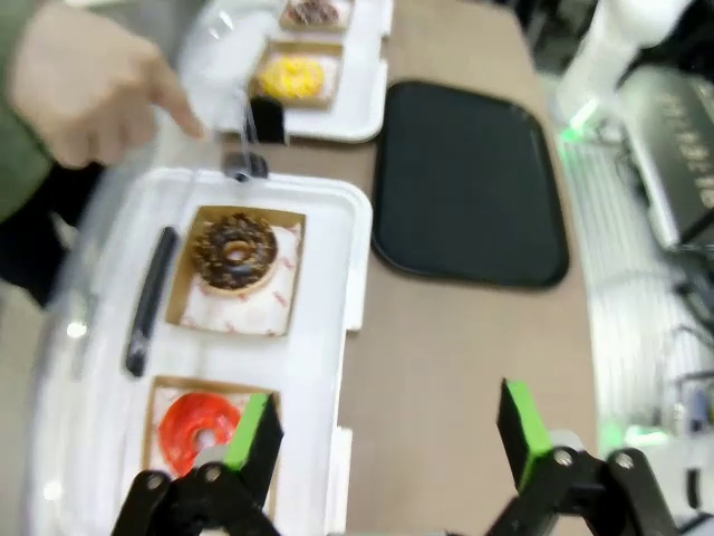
Let me know the depth of point (608, 230).
A) 27.1 in
B) 72.4 in
C) 44.3 in
Answer: A)
does point (298, 84) exceed 10 in in distance from the camera
A) No
B) Yes
Answer: B)
which is nearer, point (662, 122) or point (562, 257)
A) point (662, 122)
B) point (562, 257)
Answer: B)
Work out how far point (450, 56) is from the camera's viewpoint.
A) 45.0 in
B) 14.5 in
C) 8.3 in
D) 25.6 in
Answer: D)
Point (662, 122) is how far from point (561, 229)?
A) 19.7 in
B) 39.4 in
C) 9.8 in
D) 4.9 in
Answer: A)
Looking at this photo, what's the depth of point (542, 121)?
A) 6.7 in
B) 23.5 in
C) 12.6 in
Answer: B)
Give me the depth of point (561, 229).
A) 11.7 in
B) 4.1 in
C) 7.0 in
D) 19.8 in
Answer: D)
